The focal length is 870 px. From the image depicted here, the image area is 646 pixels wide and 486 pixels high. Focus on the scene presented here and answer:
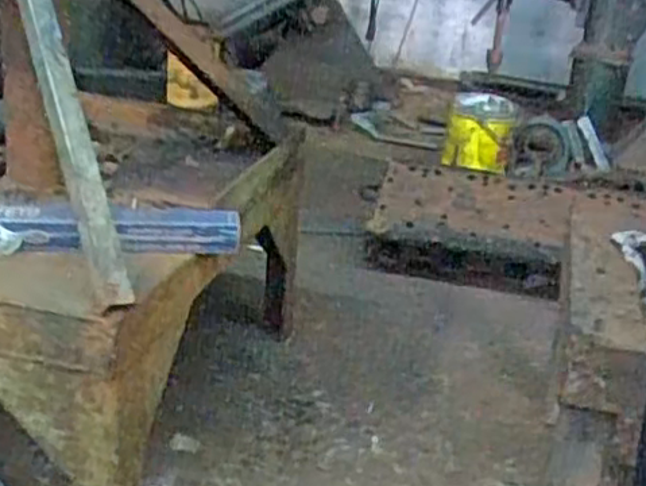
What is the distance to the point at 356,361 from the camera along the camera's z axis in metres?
1.373

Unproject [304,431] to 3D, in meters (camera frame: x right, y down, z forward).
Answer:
(-0.025, 0.257, 1.193)

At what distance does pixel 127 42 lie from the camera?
2.188 meters

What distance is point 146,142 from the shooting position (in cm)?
126.6

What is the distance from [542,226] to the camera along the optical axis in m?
1.645

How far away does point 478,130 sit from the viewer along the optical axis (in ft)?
7.362

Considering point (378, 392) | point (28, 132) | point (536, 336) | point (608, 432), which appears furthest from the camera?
point (536, 336)

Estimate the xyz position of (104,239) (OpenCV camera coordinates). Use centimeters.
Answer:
(-20.0, -0.3, 80.6)

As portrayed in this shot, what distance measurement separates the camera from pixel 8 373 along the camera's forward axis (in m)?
0.826

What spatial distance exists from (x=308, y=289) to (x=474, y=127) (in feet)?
2.895

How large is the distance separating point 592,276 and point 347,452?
0.402 metres

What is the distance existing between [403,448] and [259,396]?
0.220m

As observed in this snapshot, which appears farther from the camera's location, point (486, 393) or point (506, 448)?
point (486, 393)

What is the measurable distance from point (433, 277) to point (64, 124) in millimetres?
919

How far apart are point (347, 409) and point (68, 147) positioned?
23.43 inches

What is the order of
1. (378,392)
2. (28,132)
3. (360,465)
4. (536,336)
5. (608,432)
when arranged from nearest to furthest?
(608,432)
(28,132)
(360,465)
(378,392)
(536,336)

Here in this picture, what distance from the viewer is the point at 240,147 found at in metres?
1.354

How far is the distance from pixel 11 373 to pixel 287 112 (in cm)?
174.7

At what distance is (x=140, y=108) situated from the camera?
135.6cm

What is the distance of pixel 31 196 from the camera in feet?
3.422

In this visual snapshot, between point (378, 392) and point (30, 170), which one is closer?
point (30, 170)

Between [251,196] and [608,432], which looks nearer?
[608,432]

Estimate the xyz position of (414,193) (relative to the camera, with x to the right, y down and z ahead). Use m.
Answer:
(0.182, -0.098, 1.719)
